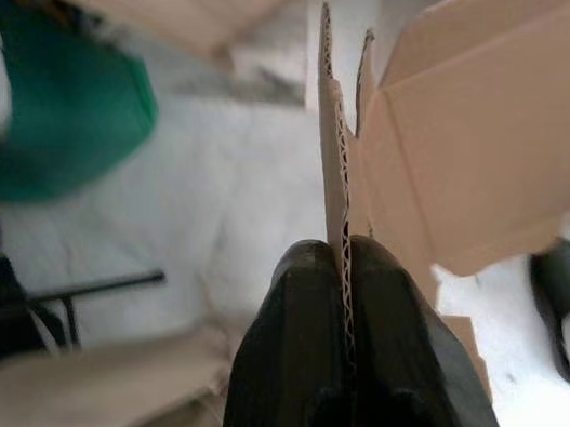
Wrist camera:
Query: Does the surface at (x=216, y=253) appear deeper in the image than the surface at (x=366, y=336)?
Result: Yes.
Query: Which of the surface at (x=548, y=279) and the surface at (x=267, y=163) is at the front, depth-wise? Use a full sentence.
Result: Looking at the surface at (x=548, y=279) and the surface at (x=267, y=163), what sits nearer the lens is the surface at (x=548, y=279).
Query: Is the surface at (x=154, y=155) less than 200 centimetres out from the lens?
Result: Yes.
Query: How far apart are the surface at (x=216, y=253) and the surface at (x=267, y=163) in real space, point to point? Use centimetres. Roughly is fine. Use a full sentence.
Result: Taking depth into account, the surface at (x=216, y=253) and the surface at (x=267, y=163) are 19 centimetres apart.
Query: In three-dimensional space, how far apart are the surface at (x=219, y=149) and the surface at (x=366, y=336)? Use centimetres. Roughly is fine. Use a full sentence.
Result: The segment joining the surface at (x=219, y=149) and the surface at (x=366, y=336) has a length of 78 centimetres.
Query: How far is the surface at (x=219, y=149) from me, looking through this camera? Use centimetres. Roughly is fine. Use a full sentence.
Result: Seen from the camera, the surface at (x=219, y=149) lies at a depth of 82 centimetres.
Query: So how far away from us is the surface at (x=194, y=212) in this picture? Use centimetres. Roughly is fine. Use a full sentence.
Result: The camera sees the surface at (x=194, y=212) at a depth of 84 centimetres.
